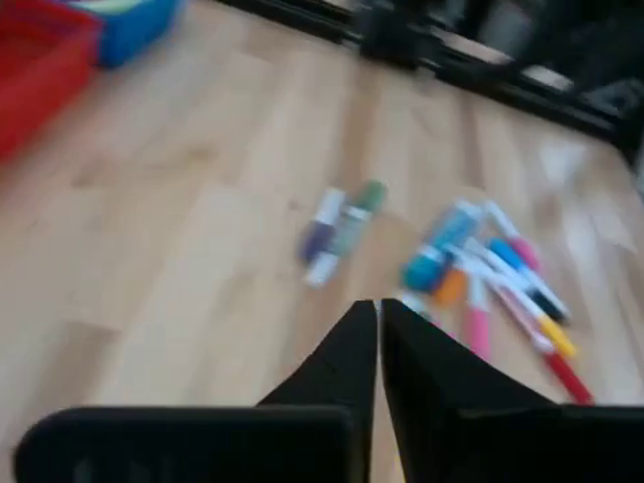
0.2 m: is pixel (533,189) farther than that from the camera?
Yep
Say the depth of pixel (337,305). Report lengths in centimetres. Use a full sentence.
In camera coordinates, pixel (337,305) has a depth of 31.5 cm.
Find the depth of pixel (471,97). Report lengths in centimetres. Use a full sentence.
From the lens, pixel (471,97) is about 59.2 cm away.
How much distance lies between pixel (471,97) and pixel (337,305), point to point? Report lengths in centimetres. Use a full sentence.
The straight-line distance between pixel (471,97) and pixel (337,305) is 41.9 cm.
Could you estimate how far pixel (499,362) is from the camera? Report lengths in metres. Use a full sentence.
Pixel (499,362) has a depth from the camera of 0.319 m.
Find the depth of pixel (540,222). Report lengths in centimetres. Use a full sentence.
From the lens, pixel (540,222) is about 44.7 cm away.
